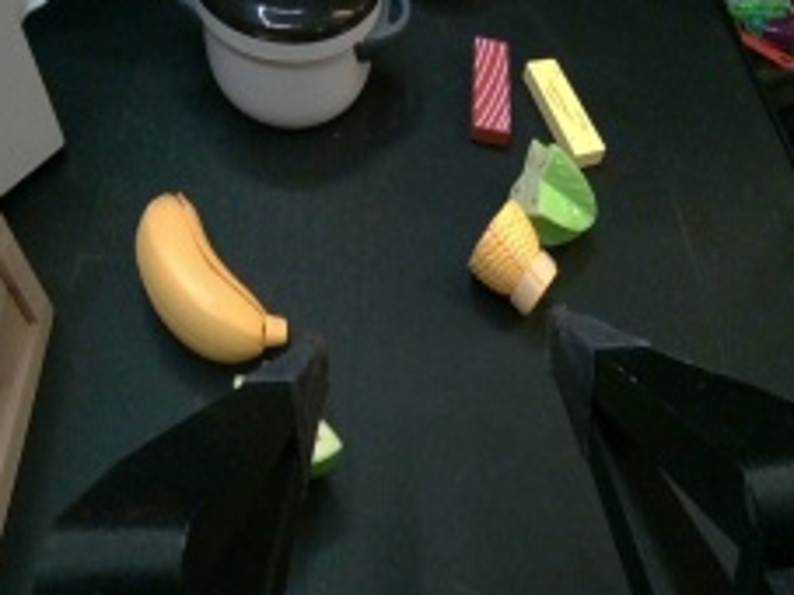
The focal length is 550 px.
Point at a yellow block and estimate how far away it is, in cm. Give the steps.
Location: (561, 113)
Edge pixels: (547, 121), (578, 104)
Size in the image = √((578 - 547)² + (121 - 104)²) = 35 px
Actual size ≈ 2.5 cm
Depth = focal length · actual size / size in the image = 550 · 2.5 / 35 = 39.3 cm
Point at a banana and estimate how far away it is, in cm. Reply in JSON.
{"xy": [208, 281], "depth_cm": 25.5}
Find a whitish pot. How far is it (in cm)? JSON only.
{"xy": [292, 50], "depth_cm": 30.2}
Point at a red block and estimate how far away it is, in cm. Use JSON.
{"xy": [487, 92], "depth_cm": 37.6}
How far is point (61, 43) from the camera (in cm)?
35.0
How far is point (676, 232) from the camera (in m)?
0.357
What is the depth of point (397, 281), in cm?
30.6
